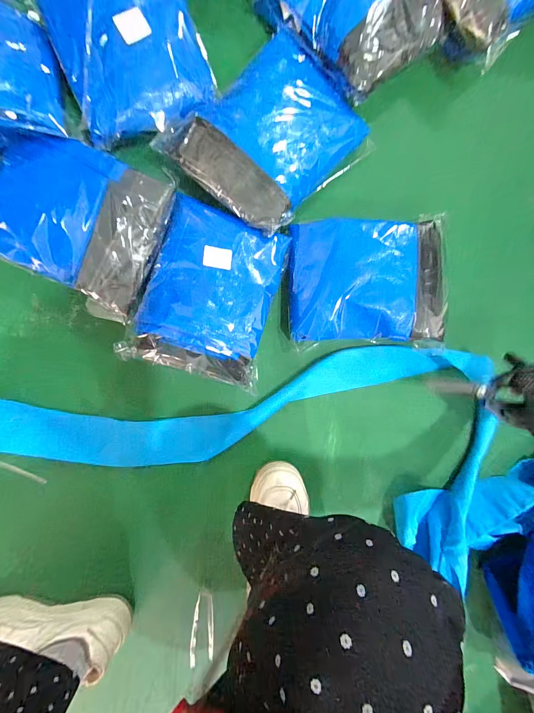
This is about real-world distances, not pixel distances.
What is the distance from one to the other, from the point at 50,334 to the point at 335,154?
54.1cm

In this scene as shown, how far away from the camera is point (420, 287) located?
46.0cm

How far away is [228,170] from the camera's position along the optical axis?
42.2 centimetres

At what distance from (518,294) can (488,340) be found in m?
0.17

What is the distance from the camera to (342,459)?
1.820ft

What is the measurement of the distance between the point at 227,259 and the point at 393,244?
0.25 meters

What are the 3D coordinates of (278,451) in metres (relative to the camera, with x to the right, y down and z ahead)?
(0.021, 0.175, 0.541)

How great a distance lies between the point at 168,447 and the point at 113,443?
89 mm

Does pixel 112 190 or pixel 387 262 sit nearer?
pixel 112 190

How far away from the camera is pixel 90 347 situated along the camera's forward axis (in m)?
0.49

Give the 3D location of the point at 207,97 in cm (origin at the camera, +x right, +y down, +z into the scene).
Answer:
(-9.1, -39.5, 44.9)

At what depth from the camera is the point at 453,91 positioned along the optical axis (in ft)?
1.87

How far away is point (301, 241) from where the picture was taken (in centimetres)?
47.6

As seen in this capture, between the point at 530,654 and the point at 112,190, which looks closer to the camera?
the point at 112,190

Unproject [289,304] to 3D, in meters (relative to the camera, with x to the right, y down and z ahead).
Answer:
(0.037, -0.087, 0.493)

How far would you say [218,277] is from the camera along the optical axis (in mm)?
419

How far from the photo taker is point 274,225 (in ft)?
1.41

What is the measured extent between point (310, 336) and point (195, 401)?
225 millimetres

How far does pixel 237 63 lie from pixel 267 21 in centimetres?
7.3

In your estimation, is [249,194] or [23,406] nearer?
[249,194]

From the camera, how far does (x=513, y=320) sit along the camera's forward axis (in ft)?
2.88
